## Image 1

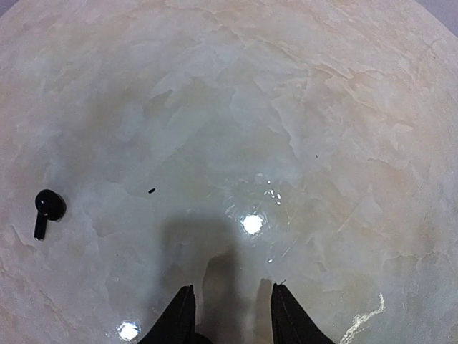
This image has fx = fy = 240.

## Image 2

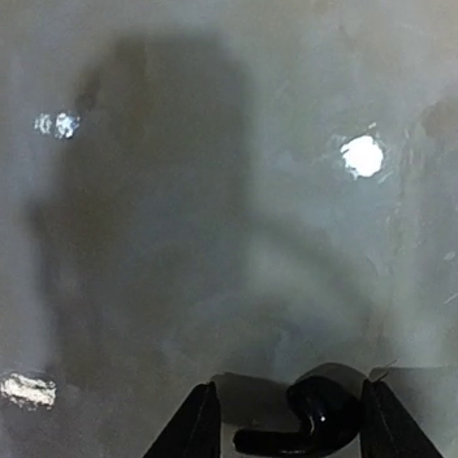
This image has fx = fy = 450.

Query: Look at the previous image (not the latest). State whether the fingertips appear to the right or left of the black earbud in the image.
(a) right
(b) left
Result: a
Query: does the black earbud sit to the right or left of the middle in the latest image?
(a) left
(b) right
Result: b
